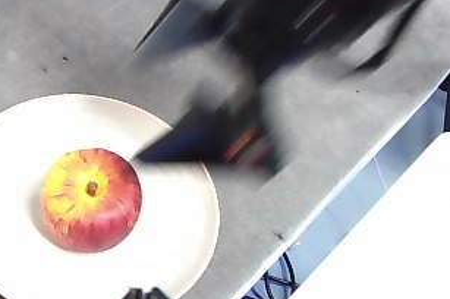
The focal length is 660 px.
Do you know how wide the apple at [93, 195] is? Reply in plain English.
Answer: I'd put it at 7.0 centimetres.
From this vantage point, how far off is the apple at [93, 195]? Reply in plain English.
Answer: 45.7 centimetres.
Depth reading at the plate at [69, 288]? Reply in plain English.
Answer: About 46.2 centimetres.
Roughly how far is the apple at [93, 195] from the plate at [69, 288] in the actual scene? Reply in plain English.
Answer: Roughly 6.7 centimetres.
